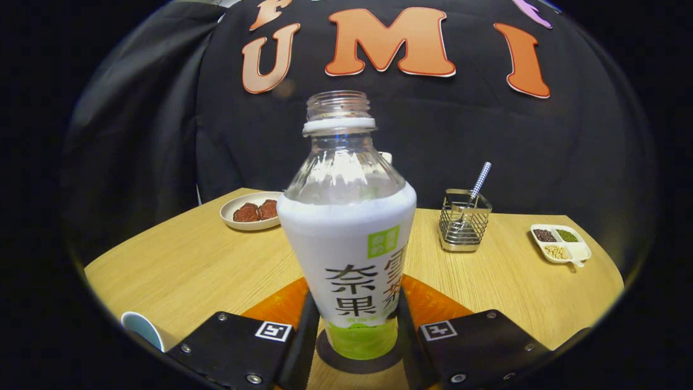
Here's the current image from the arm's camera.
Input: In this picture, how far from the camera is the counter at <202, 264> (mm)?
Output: Depth: 277 mm.
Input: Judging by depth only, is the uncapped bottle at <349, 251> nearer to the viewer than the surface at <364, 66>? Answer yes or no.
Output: yes
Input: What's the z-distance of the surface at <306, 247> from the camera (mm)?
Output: Its depth is about 74 mm.
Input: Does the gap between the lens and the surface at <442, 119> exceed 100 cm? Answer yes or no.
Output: no
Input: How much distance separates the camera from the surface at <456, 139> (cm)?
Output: Roughly 42.4 cm from the viewpoint.
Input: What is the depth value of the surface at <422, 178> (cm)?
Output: Approximately 49.7 cm.
